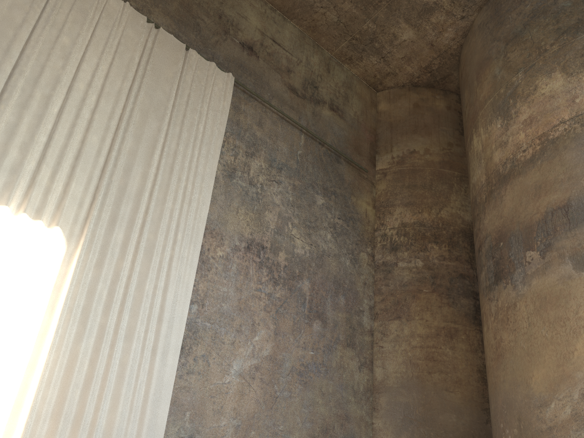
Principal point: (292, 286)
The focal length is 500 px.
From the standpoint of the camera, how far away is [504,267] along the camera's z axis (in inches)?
314

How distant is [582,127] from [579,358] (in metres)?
3.55

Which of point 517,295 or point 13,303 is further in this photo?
point 517,295

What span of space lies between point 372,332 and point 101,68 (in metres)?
6.37

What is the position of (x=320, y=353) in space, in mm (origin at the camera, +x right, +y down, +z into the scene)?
(484, 1150, 8590)

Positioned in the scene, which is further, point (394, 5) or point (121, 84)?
point (394, 5)

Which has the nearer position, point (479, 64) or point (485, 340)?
point (485, 340)

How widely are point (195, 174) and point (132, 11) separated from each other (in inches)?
112

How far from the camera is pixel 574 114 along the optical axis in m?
7.66

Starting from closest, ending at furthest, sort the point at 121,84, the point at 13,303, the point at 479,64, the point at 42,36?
the point at 13,303 < the point at 42,36 < the point at 121,84 < the point at 479,64

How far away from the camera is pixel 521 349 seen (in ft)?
23.6

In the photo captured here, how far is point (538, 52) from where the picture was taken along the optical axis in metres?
8.63

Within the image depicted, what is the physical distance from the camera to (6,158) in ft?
19.7

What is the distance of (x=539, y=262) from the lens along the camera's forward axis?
726cm

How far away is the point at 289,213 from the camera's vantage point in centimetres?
918

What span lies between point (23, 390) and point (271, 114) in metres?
6.68

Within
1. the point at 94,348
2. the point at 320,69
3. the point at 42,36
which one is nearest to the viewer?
the point at 94,348

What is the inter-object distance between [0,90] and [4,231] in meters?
1.90

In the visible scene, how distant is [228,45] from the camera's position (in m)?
9.53

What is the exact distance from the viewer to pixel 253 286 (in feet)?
26.6

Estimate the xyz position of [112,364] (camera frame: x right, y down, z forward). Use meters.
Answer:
(-2.16, 0.93, 6.02)

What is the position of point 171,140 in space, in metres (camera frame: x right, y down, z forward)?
(-1.86, -2.27, 7.75)

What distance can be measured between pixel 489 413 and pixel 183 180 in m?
6.56
